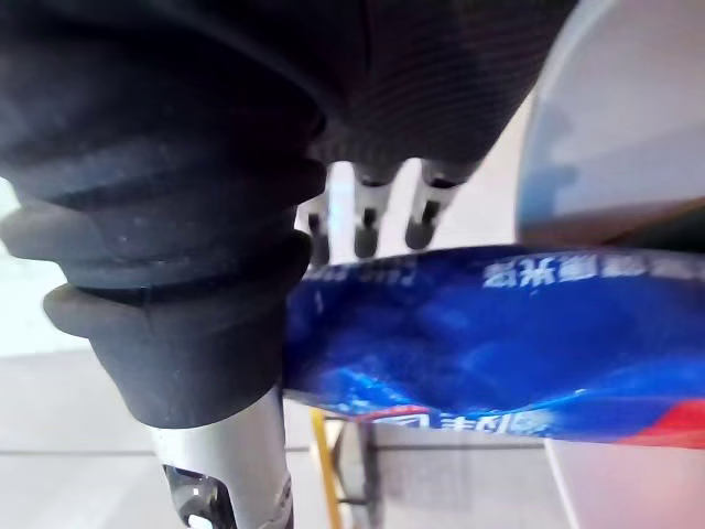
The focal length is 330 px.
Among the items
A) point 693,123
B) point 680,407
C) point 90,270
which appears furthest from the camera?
point 693,123

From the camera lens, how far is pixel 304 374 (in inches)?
3.87

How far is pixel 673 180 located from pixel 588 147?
0.107ft

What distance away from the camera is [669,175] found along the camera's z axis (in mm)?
125

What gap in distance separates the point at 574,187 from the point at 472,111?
0.311 ft

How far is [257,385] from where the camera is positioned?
72 millimetres

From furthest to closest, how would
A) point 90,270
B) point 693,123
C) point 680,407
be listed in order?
point 693,123 → point 680,407 → point 90,270

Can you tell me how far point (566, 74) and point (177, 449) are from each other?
17.2 centimetres

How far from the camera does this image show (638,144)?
0.126 metres

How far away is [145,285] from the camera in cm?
5.5

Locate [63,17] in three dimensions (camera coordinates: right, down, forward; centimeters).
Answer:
(-3.1, -2.8, 3.5)

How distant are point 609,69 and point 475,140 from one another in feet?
0.262

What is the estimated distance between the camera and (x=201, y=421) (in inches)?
2.65

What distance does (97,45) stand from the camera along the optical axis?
3.8cm

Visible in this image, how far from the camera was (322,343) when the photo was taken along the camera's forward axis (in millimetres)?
99

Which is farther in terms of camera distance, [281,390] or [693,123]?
[693,123]

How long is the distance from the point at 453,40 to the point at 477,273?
0.061 metres

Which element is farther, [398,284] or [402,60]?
[398,284]

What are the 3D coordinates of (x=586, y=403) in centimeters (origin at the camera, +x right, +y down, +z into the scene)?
(6.4, 3.4, 8.8)

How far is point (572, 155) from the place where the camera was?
0.446 ft

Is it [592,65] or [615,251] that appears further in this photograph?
[592,65]

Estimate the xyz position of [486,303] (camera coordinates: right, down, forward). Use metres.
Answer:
(0.041, 0.008, 0.095)

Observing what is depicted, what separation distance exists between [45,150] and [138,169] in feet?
0.035
